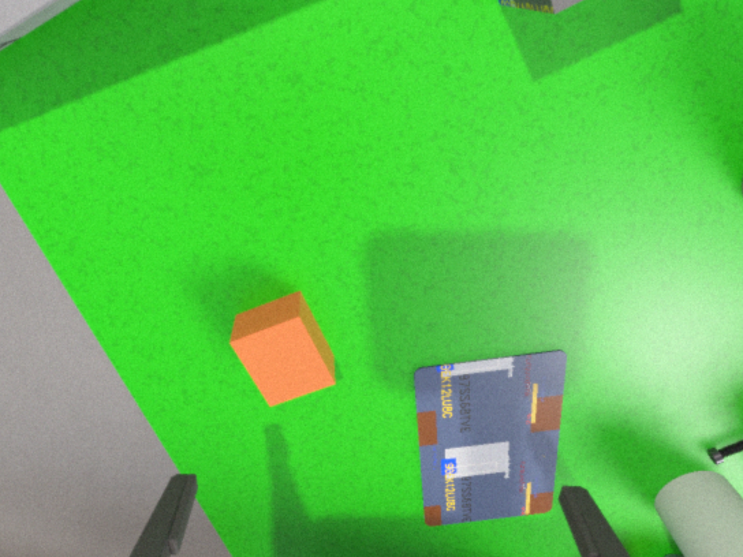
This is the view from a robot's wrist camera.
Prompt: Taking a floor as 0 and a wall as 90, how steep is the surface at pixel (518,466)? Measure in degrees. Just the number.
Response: 0

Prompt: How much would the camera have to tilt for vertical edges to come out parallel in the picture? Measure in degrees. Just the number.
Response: 61

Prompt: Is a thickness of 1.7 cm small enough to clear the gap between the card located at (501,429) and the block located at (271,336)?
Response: Yes

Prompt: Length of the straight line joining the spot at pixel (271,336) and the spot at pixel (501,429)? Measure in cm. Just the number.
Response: 10.1

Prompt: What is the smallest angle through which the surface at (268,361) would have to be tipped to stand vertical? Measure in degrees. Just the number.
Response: 90

